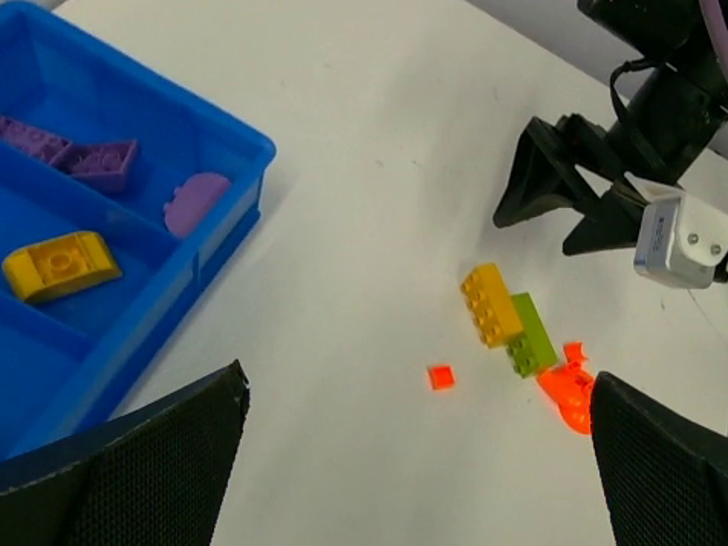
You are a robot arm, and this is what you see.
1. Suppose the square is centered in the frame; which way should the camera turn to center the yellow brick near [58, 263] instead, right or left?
Left
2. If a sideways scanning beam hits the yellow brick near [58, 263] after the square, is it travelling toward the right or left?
Left
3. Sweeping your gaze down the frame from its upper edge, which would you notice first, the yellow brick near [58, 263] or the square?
The yellow brick
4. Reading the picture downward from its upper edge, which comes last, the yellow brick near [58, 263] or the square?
The square
